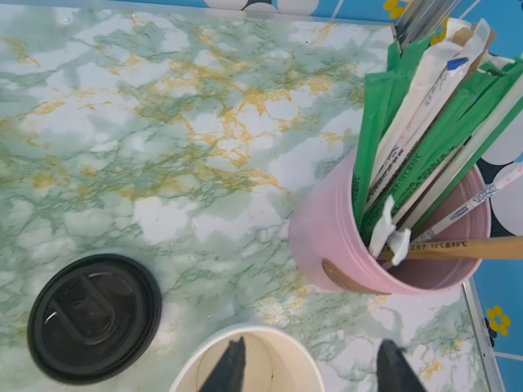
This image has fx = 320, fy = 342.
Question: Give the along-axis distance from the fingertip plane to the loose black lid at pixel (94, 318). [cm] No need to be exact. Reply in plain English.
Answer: Depth-wise, along the approach, the loose black lid at pixel (94, 318) lies in front of the fingers by 11 centimeters.

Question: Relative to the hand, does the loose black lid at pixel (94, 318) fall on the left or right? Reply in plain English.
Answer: Relative to my fingers, the loose black lid at pixel (94, 318) is on my left.

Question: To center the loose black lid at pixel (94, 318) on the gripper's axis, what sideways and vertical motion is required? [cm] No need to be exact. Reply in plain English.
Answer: The sideways and vertical offset from the gripper's axis to the loose black lid at pixel (94, 318) is 16 centimeters left and 11 centimeters down.

